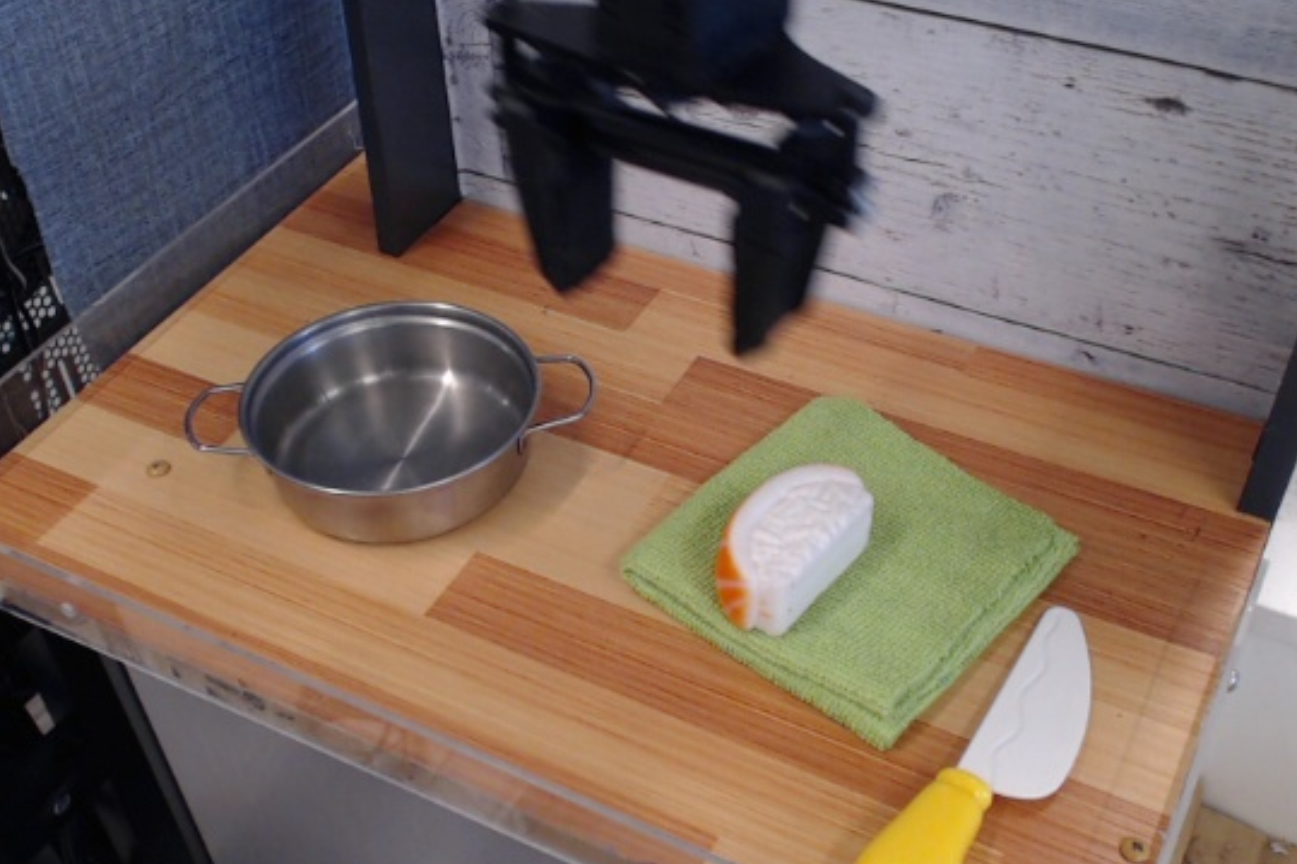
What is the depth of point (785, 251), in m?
0.334
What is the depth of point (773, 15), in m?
0.343
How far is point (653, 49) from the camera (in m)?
0.324
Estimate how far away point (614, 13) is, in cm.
32.4
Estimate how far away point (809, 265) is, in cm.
36.2
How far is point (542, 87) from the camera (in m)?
0.355
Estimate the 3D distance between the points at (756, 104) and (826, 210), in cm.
2.9
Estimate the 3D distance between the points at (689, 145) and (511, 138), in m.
0.046
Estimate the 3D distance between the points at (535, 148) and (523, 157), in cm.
0.5
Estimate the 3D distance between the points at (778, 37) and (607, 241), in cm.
7.7
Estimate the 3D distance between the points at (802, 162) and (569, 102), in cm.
6.6
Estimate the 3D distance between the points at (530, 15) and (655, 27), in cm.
4.6
